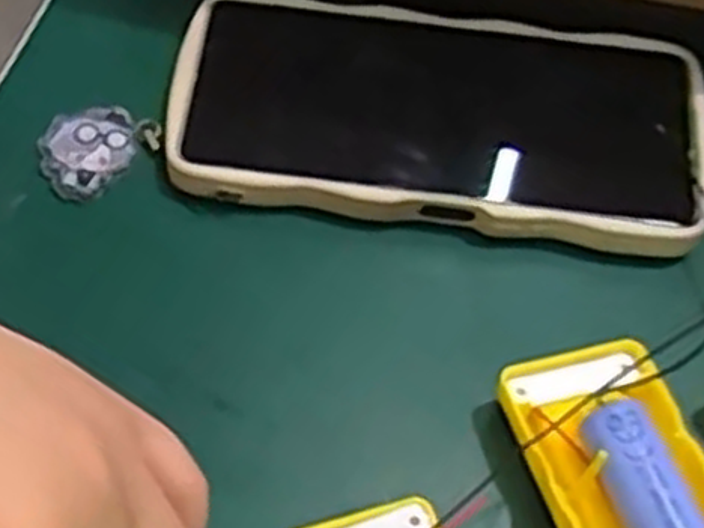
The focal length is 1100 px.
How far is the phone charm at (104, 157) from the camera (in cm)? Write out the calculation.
Endpoints: (36, 146), (160, 146)
Actual size ≈ 4.0 cm
Size in pixels = 160 - 36 = 124 px
Depth = focal length · actual size / size in pixels = 1100 · 4.0 / 124 = 35.5 cm
